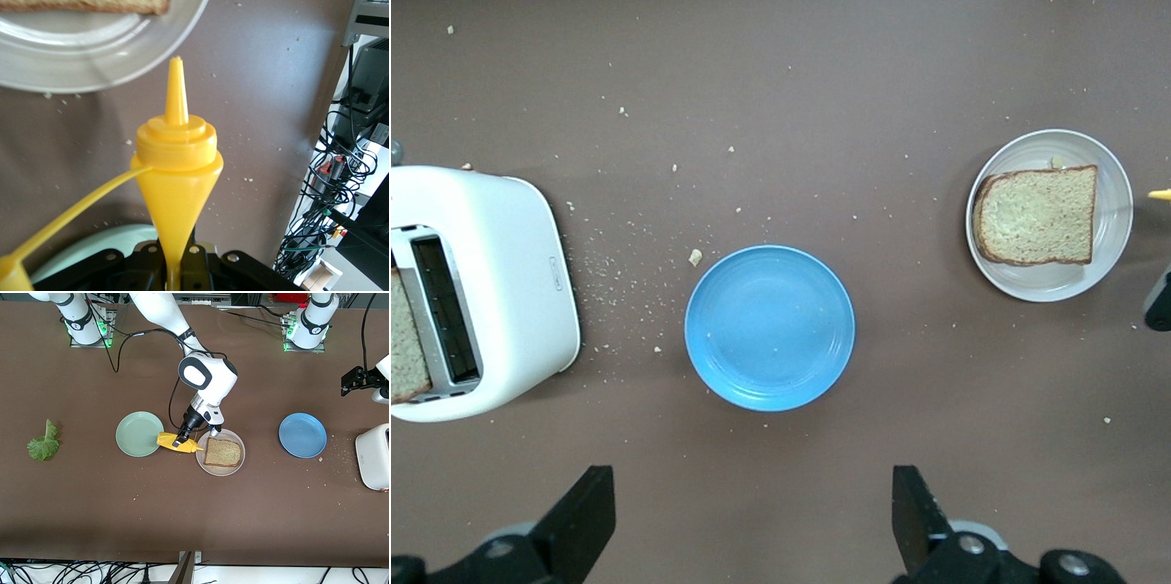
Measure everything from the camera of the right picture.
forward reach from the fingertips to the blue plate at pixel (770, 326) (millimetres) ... 406
